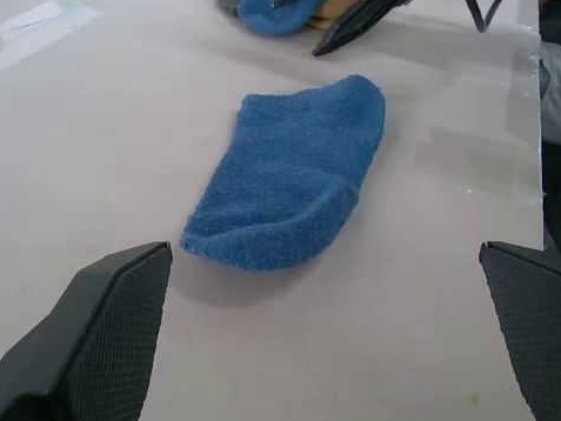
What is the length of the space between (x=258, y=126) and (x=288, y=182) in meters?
0.060

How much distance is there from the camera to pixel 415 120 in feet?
1.029

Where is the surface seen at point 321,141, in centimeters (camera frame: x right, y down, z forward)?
(2.3, -3.9, 26.3)

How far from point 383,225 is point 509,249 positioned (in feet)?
0.477

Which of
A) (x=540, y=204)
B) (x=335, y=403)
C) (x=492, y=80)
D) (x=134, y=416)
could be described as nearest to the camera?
(x=134, y=416)

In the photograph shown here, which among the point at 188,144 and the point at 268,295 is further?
the point at 188,144

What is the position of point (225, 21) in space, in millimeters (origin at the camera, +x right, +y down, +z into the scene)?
(-49, -169, 415)

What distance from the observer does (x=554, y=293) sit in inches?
2.93

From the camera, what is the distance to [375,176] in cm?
26.9

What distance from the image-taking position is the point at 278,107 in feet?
0.954

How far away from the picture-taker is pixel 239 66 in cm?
35.6

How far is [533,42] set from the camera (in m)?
0.415

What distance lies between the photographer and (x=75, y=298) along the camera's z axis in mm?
71

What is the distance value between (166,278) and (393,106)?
0.261 meters

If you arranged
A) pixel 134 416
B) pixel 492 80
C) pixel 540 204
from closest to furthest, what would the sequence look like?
pixel 134 416 → pixel 540 204 → pixel 492 80

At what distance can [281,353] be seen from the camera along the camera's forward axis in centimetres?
18.0

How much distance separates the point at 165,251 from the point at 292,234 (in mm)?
102

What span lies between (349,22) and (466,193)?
0.183m

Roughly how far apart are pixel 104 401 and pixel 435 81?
0.344m

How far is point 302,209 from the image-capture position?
0.218m

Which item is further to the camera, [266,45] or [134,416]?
[266,45]

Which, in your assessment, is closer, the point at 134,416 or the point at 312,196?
the point at 134,416

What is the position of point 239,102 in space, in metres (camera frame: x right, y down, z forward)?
(-0.028, -0.074, 0.319)
